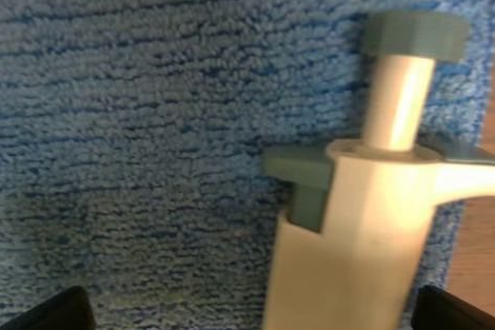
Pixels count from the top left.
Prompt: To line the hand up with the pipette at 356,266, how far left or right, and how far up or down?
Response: right by 0.026 meters, up by 0.024 meters

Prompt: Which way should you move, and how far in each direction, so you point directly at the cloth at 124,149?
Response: left by 0.032 meters, up by 0.043 meters

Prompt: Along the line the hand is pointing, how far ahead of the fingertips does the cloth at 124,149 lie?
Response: 0.011 meters

